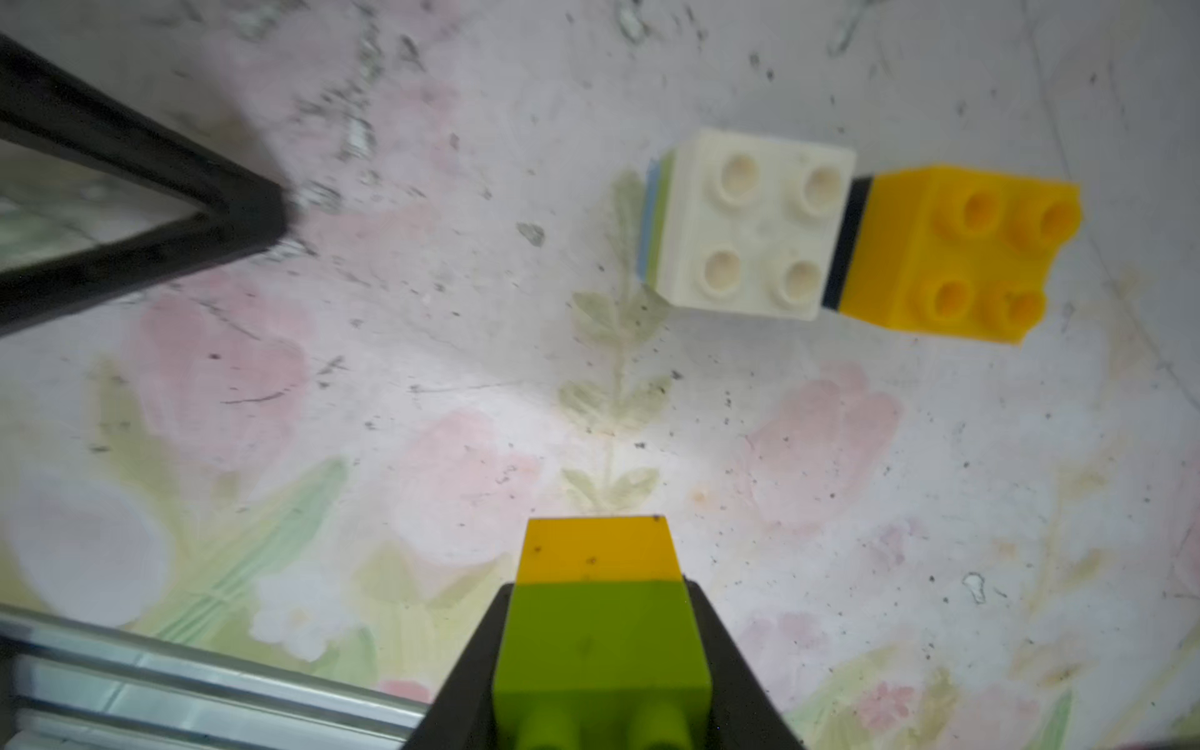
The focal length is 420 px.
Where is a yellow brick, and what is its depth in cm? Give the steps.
Location: (622, 548)
Edge pixels: (521, 552), (673, 547)
Span in the image = sqrt((673 - 521)^2 + (552 - 547)^2) = 152 px
Actual span ≈ 3.1 cm
Distance from the camera = focal length * actual span / span in the image = 420 * 3.1 / 152 = 8.6 cm
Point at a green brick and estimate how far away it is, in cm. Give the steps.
Location: (602, 680)
Edge pixels: (497, 665), (706, 665)
Span in the image = 706 - 497 = 209 px
Actual span ≈ 3.3 cm
Distance from the camera = focal length * actual span / span in the image = 420 * 3.3 / 209 = 6.6 cm
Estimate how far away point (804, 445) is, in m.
0.164
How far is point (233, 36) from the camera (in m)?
0.120
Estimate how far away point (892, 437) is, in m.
0.164
